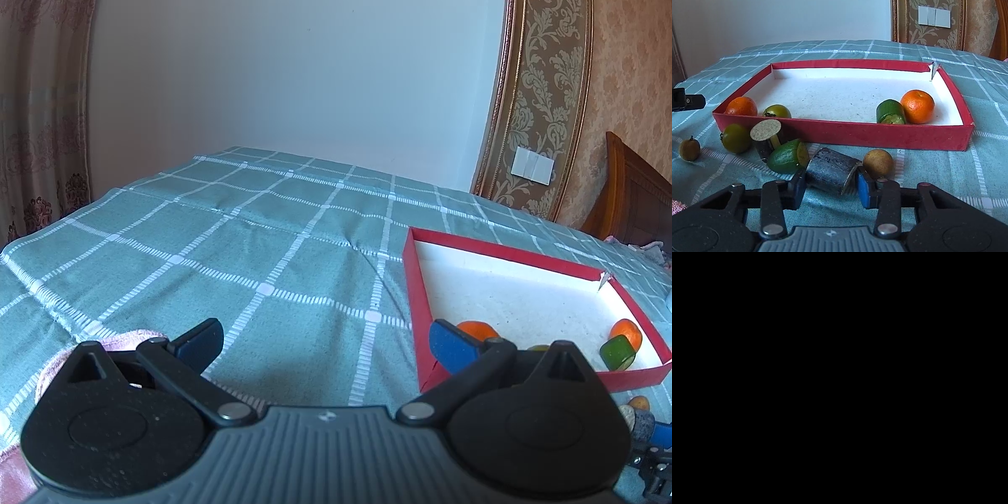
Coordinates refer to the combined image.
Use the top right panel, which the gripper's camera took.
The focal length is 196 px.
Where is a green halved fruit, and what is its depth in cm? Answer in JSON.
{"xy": [785, 157], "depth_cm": 16.8}
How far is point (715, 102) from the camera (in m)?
0.34
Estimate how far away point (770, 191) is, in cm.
8.1
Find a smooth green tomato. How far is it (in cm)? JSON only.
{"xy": [776, 112], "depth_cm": 21.6}
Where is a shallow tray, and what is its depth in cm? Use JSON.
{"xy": [885, 134], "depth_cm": 18.5}
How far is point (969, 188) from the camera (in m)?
0.14
